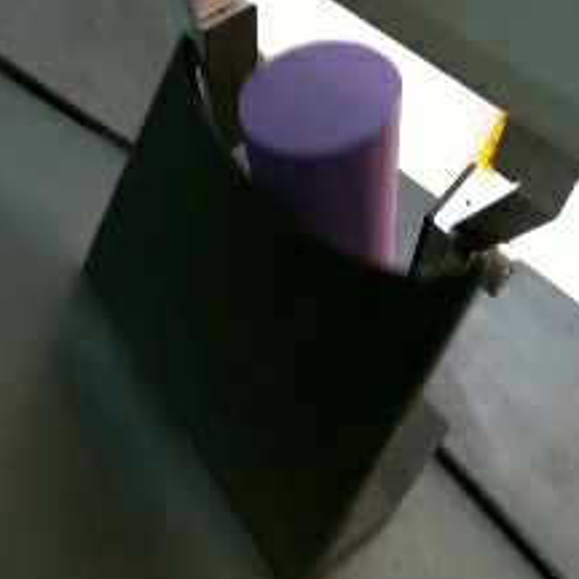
Along the camera's viewing axis, the point at [81, 229] is 18.4cm out.
In the real scene, the point at [379, 288] and the point at [81, 229] are separated by 14.1cm, point to point.
The point at [360, 513] has a depth from the camera of 14.0cm.
Measured from the camera, the closer of the point at [320, 242] and the point at [207, 186] is the point at [320, 242].
Measured from the camera, the point at [414, 188] is 46.2cm away.
Subtracting the depth of the point at [379, 288] from that of the point at [119, 6] gives 28.0cm.
